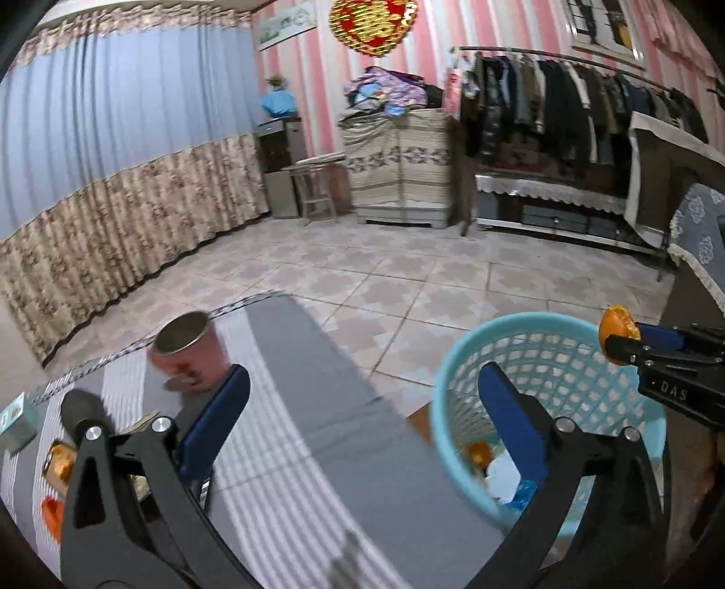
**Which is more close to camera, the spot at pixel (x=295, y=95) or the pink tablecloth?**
not in the image

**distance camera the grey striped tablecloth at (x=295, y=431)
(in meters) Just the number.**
0.22

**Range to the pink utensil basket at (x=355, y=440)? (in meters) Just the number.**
pink utensil basket not visible

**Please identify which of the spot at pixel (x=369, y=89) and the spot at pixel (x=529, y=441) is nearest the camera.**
spot at pixel (x=529, y=441)

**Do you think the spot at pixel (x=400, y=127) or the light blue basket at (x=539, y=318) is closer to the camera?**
light blue basket at (x=539, y=318)

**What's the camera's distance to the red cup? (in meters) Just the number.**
0.23

